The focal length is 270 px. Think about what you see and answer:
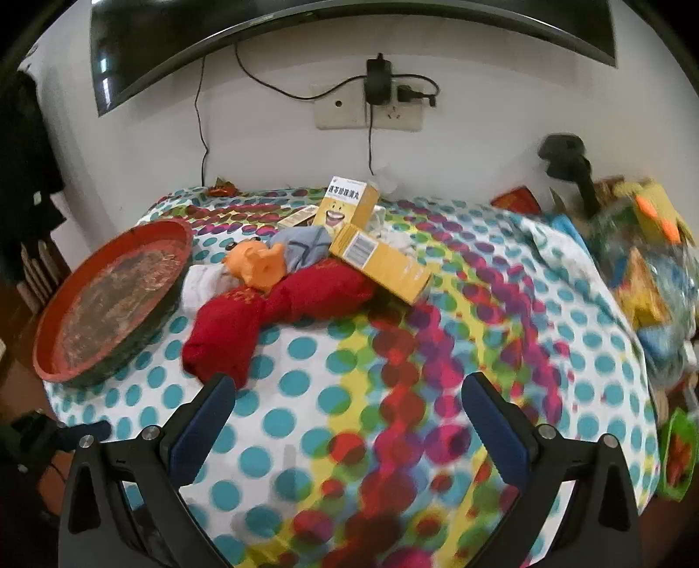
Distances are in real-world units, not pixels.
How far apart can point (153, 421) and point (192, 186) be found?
1.790 ft

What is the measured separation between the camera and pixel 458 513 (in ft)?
0.38

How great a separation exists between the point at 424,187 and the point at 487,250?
17.3 cm

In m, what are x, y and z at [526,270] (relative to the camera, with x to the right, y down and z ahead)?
(0.204, -0.030, 0.259)

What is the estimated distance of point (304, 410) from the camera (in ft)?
0.59

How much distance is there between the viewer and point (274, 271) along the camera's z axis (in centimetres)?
25.7

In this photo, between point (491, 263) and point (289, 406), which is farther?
point (491, 263)

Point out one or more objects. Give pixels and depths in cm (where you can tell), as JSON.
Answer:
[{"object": "white sock", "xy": [205, 284], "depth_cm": 22.5}, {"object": "polka-dot cloth", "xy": [437, 350], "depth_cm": 21.0}, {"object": "orange toy", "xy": [258, 262], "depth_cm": 24.0}, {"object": "black clamp stand", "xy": [568, 171]}, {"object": "grey sock", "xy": [302, 247], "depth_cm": 24.7}, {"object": "round red tray", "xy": [114, 297]}]

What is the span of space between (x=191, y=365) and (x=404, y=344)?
0.17 meters

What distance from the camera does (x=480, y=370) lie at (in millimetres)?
190

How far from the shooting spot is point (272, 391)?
19.2cm

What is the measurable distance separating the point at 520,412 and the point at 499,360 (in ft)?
0.45

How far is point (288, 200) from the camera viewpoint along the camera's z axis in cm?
43.9

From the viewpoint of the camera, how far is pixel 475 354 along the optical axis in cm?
20.3

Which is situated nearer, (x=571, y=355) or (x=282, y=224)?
(x=571, y=355)

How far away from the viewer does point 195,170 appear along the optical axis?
48.6 cm

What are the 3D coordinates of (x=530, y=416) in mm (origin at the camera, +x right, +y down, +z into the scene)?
(133, 87, 149)
